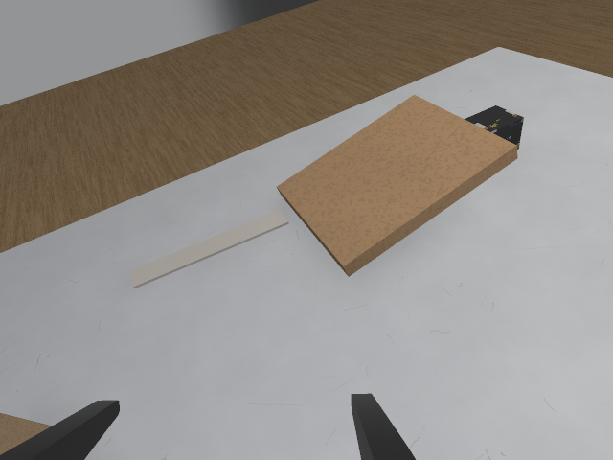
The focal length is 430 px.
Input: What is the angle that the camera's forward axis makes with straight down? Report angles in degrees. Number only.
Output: 50
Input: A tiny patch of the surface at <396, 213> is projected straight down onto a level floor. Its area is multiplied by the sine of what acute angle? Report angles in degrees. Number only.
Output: 77
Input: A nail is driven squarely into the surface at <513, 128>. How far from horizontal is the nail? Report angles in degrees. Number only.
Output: 0
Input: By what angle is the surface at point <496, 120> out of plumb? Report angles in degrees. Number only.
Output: 90
